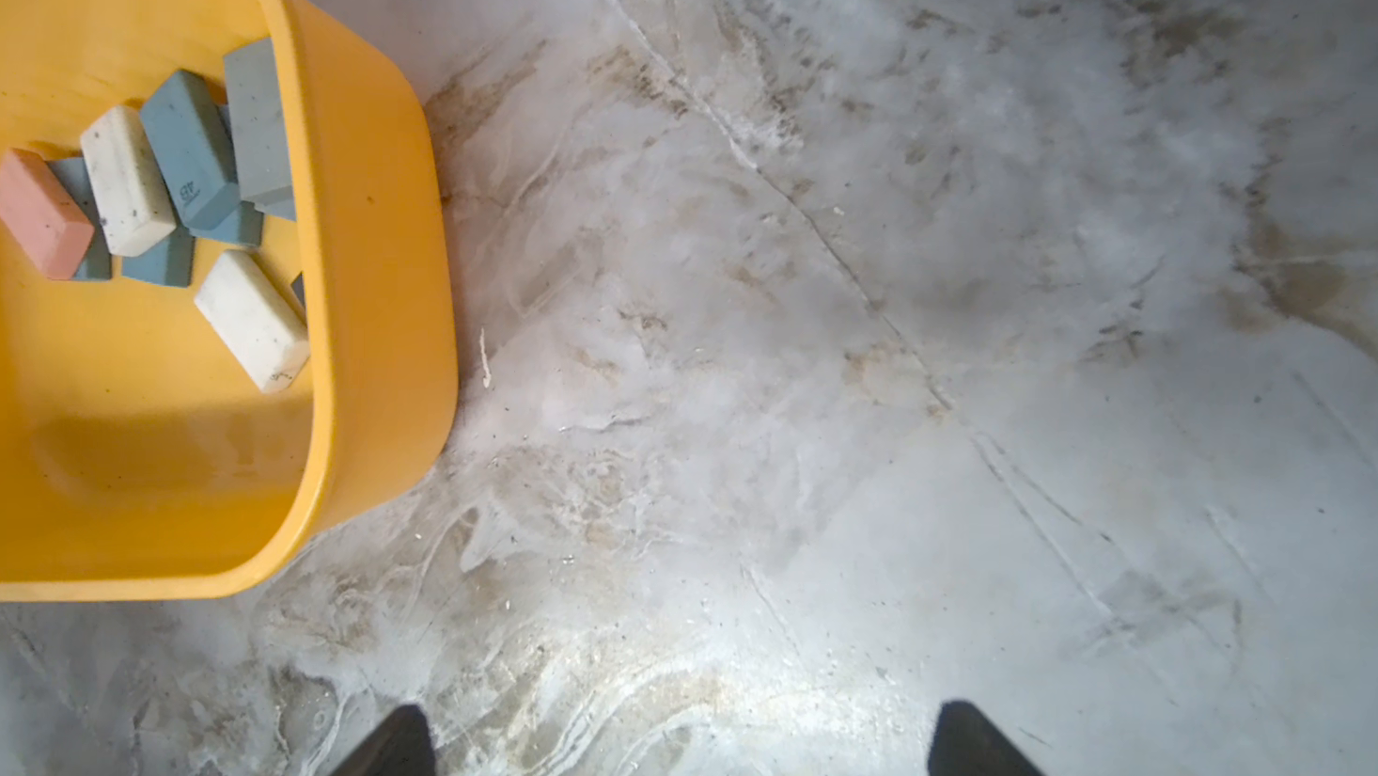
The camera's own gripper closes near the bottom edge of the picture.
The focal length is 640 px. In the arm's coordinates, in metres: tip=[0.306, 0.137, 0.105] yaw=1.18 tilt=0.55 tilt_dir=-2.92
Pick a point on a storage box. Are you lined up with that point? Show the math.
Storage box: pixel (371, 306)
Going straight down, the gripper lands at: (795, 561)
Error right in the picture ≈ -0.099 m
Error up in the picture ≈ 0.065 m
Picture right, in the arm's axes = (cos(yaw), sin(yaw)) = (cos(1.18), sin(1.18)) = (0.381, 0.925)
Picture up, in the arm's axes = (-sin(yaw), cos(yaw)) = (-0.925, 0.381)
Move = error right · picture right + error up · picture up = -0.099 · (0.381, 0.925) + 0.065 · (-0.925, 0.381) = (-0.098, -0.067) m
Goal = tip + move = (0.306, 0.137) + (-0.098, -0.067) = (0.208, 0.070) m
Distance to move = √((-0.098)² + (-0.067)²) = 0.119 m
Lined up (within 0.02 m)? 0.119 ≥ 0.02, so no
